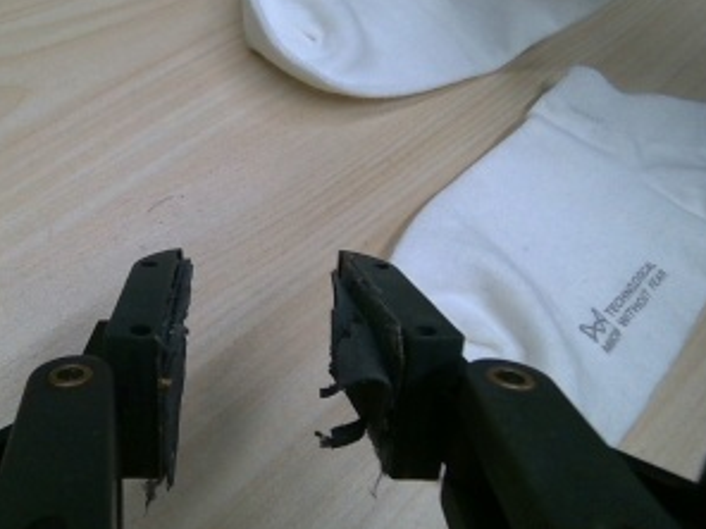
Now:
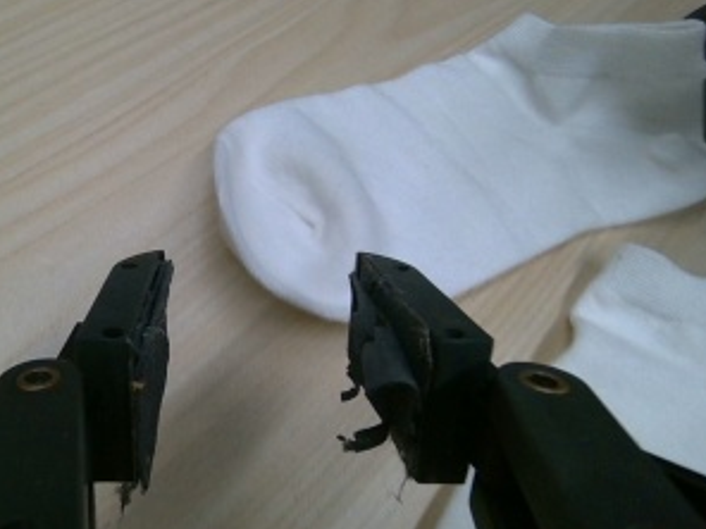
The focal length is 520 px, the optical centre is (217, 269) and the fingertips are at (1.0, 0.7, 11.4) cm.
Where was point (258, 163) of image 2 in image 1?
out of view
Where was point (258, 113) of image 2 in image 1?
out of view
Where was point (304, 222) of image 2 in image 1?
[307, 37]
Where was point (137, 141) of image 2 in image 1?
out of view
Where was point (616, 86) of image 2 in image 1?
out of view
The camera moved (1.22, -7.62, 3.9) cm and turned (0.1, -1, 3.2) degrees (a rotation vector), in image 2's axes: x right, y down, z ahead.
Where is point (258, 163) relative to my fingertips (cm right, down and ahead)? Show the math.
Same point in image 1: out of view, so can't triangulate
Estimated depth ≈ 15.5 cm
Right of the camera = (x - centre x) × depth / focal length = (258 - 217) × 15.5 / 520 = 1.2 cm
Down from the camera = (y - centre y) × depth / focal length = (163 - 269) × 15.5 / 520 = -3.2 cm
Offset = (right, down, depth) - fingertips = (1.2, -3.2, 15.5) - (1.0, 0.7, 11.4) = (0.2, -3.9, 4.1) cm
Would closing now pinch that exact spot? no
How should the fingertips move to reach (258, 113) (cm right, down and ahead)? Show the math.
Same point in image 1: out of view, so can't triangulate
Estimated depth ≈ 16.4 cm
Right of the camera = (x - centre x) × depth / focal length = (258 - 217) × 16.4 / 520 = 1.3 cm
Down from the camera = (y - centre y) × depth / focal length = (113 - 269) × 16.4 / 520 = -4.9 cm
Offset = (right, down, depth) - fingertips = (1.3, -4.9, 16.4) - (1.0, 0.7, 11.4) = (0.3, -5.6, 5.0) cm
Would closing now pinch that exact spot? no
